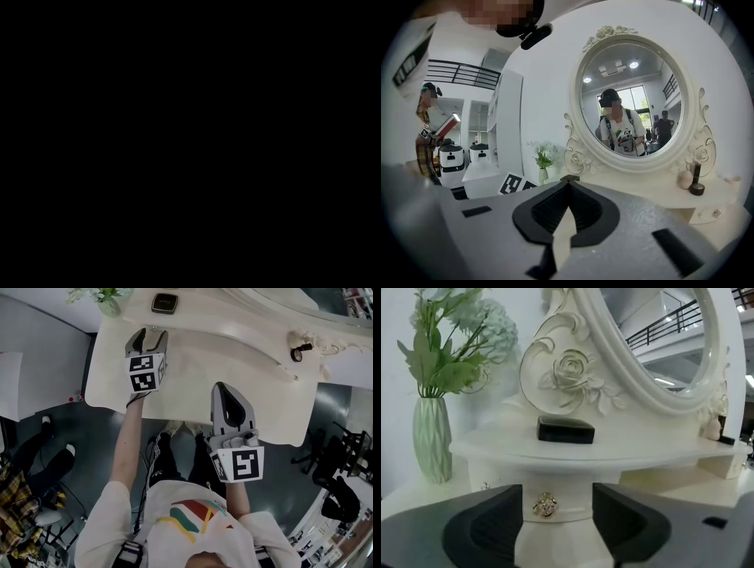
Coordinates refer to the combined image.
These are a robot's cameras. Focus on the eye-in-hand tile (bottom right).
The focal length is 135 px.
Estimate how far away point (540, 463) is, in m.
0.106
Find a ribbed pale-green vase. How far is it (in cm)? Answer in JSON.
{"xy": [432, 438], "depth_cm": 13.9}
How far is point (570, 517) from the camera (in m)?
0.135
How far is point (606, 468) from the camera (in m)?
0.114
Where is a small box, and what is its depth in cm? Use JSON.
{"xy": [565, 428], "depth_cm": 14.7}
